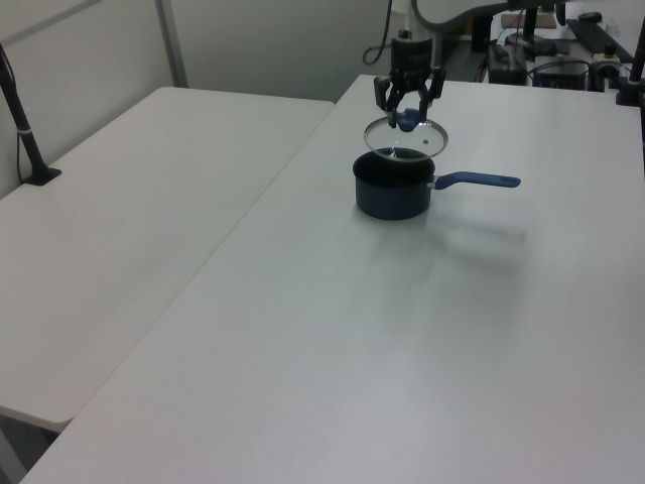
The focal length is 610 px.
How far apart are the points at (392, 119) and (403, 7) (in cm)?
22.2
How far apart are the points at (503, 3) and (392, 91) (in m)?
0.32
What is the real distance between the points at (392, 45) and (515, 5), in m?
0.28
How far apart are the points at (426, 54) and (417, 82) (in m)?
0.06
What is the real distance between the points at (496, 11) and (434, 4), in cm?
9.1
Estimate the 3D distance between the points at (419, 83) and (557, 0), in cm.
32.7
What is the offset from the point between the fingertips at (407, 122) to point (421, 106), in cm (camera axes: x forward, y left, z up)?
-0.9, -2.7, 3.0
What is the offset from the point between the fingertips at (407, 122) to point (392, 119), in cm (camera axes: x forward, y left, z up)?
-2.6, 3.3, 0.1
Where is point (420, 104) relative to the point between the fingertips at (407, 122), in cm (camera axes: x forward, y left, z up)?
-0.7, -2.5, 3.5
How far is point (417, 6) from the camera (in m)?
0.95
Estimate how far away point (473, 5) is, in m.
0.92
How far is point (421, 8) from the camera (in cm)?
94.3
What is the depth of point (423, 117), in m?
1.22
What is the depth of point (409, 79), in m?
1.16
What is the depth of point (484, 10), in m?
0.92
